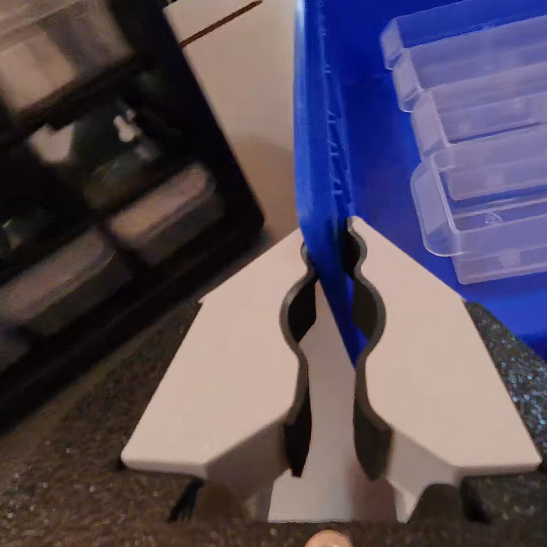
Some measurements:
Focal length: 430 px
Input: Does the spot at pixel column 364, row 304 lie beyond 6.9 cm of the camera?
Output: yes
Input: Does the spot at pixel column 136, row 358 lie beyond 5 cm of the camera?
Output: yes
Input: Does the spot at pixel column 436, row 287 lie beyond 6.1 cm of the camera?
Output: yes
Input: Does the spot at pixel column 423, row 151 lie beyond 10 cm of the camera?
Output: yes
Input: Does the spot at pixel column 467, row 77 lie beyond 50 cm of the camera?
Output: no
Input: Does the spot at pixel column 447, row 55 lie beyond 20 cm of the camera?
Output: yes
